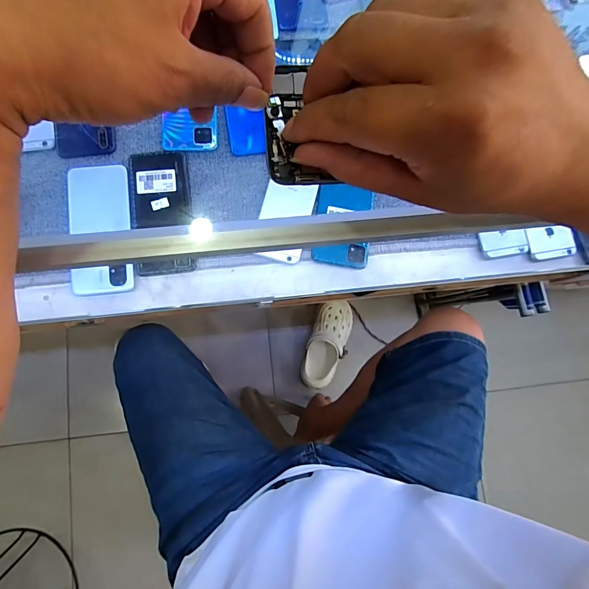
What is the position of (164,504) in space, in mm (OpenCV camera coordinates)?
(-189, 302, 518)

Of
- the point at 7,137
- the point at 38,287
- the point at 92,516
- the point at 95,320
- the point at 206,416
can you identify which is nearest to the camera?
the point at 7,137

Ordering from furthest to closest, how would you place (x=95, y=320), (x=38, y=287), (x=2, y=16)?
(x=95, y=320) > (x=38, y=287) > (x=2, y=16)

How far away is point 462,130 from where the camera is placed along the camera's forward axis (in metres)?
0.138

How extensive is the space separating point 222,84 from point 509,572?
322 millimetres

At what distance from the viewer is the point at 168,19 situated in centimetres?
12.9

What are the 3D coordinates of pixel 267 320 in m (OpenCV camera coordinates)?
(-0.087, 0.079, 1.114)

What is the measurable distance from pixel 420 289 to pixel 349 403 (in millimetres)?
324

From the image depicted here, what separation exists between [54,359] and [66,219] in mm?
712

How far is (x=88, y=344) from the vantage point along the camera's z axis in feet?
3.330

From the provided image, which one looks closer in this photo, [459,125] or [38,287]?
[459,125]

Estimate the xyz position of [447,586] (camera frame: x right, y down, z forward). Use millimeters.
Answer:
(90, 174, 235)

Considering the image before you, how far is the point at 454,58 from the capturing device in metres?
0.137

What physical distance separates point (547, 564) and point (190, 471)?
0.420m

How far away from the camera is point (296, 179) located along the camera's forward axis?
0.203 m

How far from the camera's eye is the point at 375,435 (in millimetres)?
593

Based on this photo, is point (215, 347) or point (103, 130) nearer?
point (103, 130)

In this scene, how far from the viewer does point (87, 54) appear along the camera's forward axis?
0.117 meters

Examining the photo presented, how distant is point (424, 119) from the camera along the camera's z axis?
0.472 ft

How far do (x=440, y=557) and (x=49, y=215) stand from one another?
52.7 cm

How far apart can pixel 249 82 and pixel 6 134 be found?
0.373ft

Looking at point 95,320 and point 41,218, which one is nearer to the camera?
point 41,218

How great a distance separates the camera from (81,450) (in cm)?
98.2
